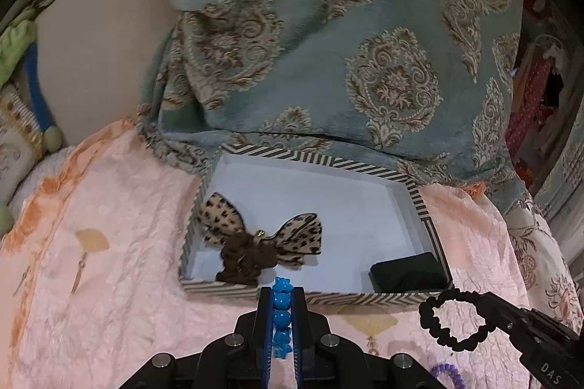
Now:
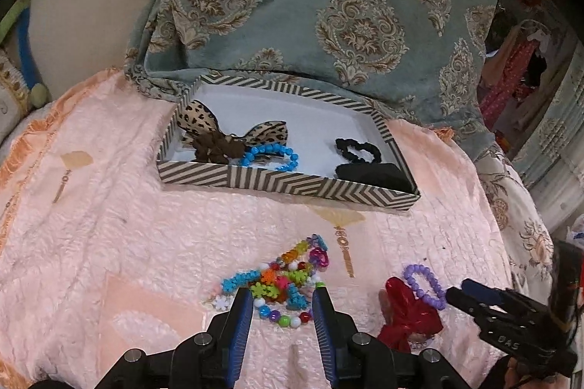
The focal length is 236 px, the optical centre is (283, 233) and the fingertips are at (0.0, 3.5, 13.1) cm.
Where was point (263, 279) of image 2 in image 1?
out of view
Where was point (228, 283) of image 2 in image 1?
out of view
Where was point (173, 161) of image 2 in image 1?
[198, 278]
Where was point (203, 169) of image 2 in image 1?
[230, 289]
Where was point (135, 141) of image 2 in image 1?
[153, 234]
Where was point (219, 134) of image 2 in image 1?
[246, 239]
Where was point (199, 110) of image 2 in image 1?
[222, 206]
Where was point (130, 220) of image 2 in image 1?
[156, 340]
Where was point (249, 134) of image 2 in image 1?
[280, 234]
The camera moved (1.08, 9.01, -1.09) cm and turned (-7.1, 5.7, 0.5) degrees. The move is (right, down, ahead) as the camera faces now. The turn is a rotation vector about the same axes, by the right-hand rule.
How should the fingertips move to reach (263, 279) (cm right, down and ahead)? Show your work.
Same point in image 1: out of view, so can't triangulate
Estimated depth ≈ 18.7 cm
Right of the camera = (x - centre x) · depth / focal length = (263 - 283) · 18.7 / 236 = -1.6 cm
Down from the camera = (y - centre y) · depth / focal length = (279 - 233) · 18.7 / 236 = 3.6 cm
Offset = (right, down, depth) - fingertips = (-1.6, 3.6, 18.7) - (0.0, 3.5, 13.1) = (-1.6, 0.1, 5.6) cm
Between the fingers? no
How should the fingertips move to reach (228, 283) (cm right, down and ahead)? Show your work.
Same point in image 1: out of view, so can't triangulate
Estimated depth ≈ 18.9 cm
Right of the camera ≈ -4.6 cm
Down from the camera ≈ 4.2 cm
Offset = (right, down, depth) - fingertips = (-4.6, 4.2, 18.9) - (0.0, 3.5, 13.1) = (-4.6, 0.7, 5.8) cm
Between the fingers? no
